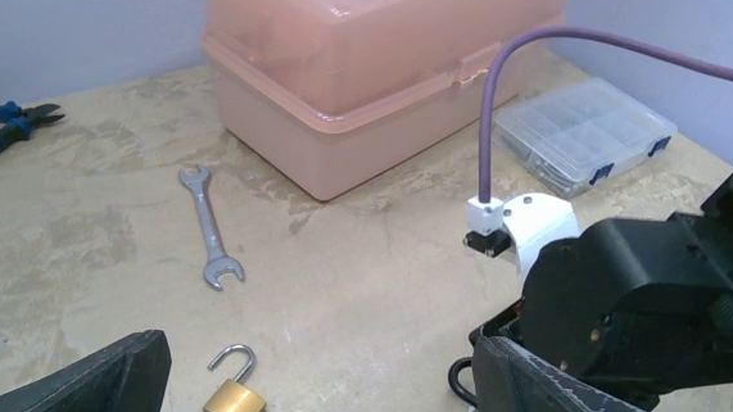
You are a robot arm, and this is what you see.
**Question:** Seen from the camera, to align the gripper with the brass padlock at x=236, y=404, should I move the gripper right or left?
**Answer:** left

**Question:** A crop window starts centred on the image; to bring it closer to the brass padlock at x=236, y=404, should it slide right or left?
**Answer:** left

